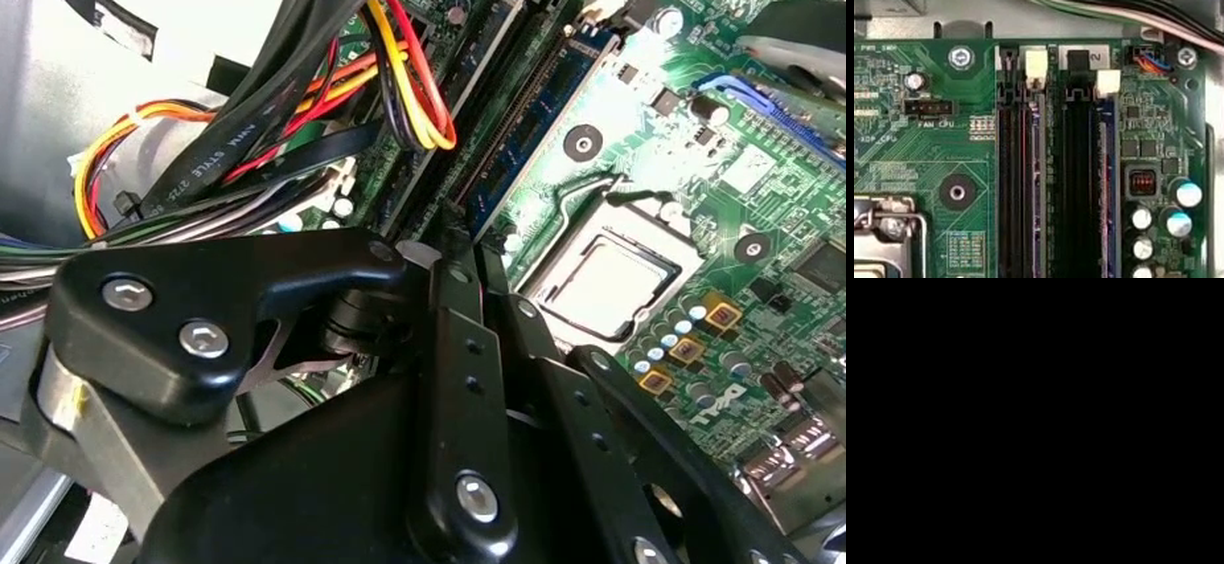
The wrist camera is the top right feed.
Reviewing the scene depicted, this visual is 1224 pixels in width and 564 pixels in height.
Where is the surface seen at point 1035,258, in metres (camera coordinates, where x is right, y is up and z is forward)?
(-0.001, -0.035, 0.171)

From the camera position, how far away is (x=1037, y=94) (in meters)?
0.166

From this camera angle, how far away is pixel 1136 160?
18.0 cm

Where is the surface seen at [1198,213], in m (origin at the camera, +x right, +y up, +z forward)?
(0.050, -0.023, 0.183)

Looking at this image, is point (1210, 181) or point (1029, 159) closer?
point (1029, 159)

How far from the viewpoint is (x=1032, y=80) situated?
16.5 cm

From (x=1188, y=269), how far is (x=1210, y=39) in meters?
0.072

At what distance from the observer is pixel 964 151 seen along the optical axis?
0.181 m

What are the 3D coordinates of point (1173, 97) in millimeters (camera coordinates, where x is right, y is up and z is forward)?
(43, 13, 184)

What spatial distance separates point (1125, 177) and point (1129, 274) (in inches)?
1.15

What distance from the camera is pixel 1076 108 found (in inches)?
6.58

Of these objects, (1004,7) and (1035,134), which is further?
(1004,7)

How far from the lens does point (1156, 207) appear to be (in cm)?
18.0

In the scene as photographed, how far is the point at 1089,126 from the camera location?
0.171 metres

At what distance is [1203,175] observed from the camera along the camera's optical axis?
18.5 cm

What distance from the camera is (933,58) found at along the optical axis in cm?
18.0

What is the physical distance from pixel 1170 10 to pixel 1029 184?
0.230 feet

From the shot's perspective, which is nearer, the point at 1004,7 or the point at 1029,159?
the point at 1029,159

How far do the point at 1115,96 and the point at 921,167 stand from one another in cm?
6.6

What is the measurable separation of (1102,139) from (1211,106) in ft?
0.160
